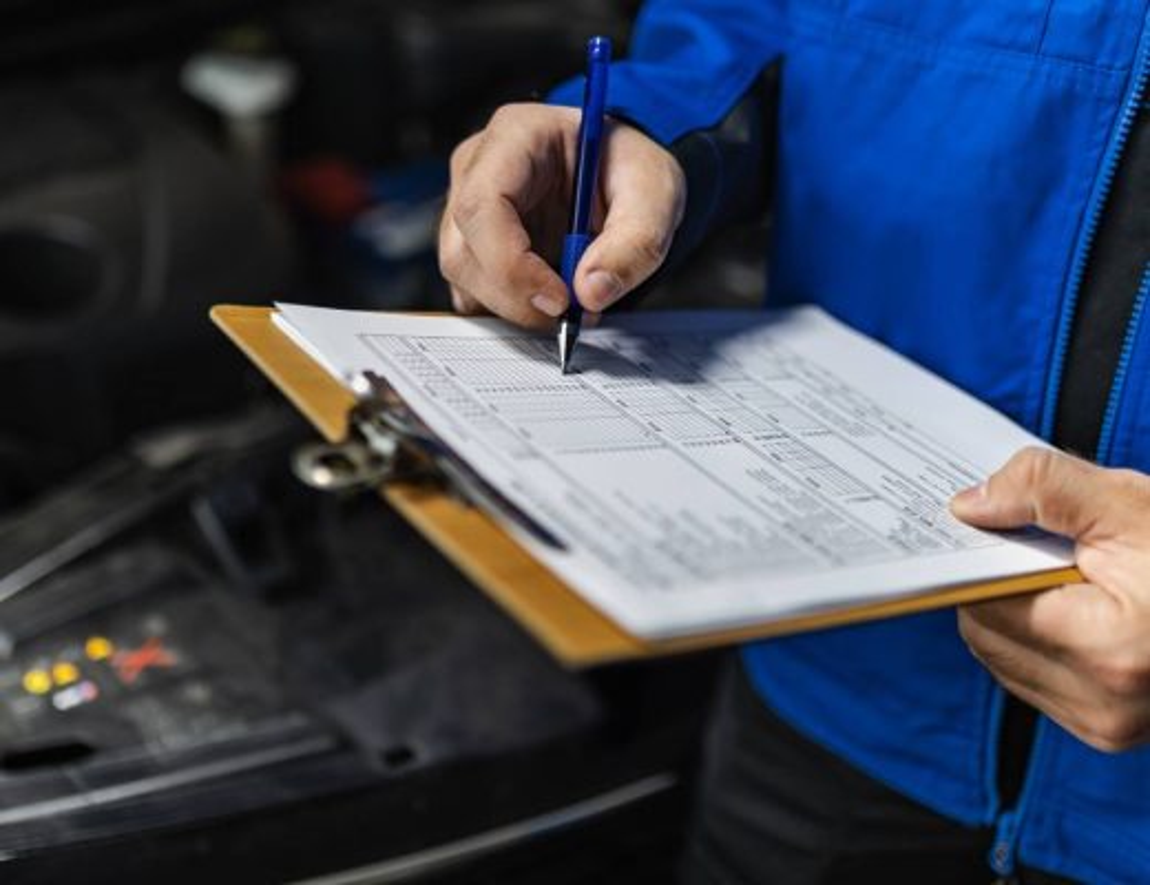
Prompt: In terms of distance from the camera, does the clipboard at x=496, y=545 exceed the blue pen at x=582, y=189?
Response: no

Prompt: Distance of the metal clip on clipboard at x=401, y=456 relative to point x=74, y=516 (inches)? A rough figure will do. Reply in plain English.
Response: The real-world distance between point x=74, y=516 and the metal clip on clipboard at x=401, y=456 is approximately 17 in.

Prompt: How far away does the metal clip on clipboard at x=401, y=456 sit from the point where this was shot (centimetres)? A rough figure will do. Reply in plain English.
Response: Along the camera's viewing axis, the metal clip on clipboard at x=401, y=456 is 71 cm out.

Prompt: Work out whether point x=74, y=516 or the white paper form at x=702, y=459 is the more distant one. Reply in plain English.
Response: Between the white paper form at x=702, y=459 and point x=74, y=516, the one that lies farther from the camera is point x=74, y=516.

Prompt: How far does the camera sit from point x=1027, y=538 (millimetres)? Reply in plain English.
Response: Measured from the camera, point x=1027, y=538 is 781 mm away.

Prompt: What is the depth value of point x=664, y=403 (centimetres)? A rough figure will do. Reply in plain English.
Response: The range from the camera to point x=664, y=403 is 82 cm.

